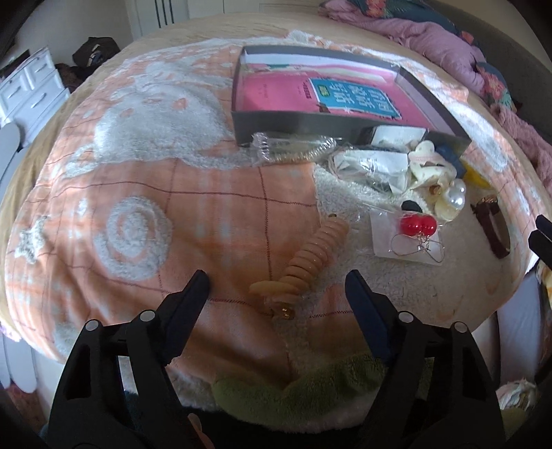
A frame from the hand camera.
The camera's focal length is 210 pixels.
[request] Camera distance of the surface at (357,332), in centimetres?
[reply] Estimated at 11.5 cm.
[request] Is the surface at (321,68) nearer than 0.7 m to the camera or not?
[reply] Yes.
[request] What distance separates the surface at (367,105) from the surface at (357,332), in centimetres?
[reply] Somewhere around 26.7 cm.
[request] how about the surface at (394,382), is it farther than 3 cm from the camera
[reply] Yes.
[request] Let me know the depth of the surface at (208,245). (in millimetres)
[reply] Roughly 134 mm.
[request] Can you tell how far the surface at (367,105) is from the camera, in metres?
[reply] 0.238 m.
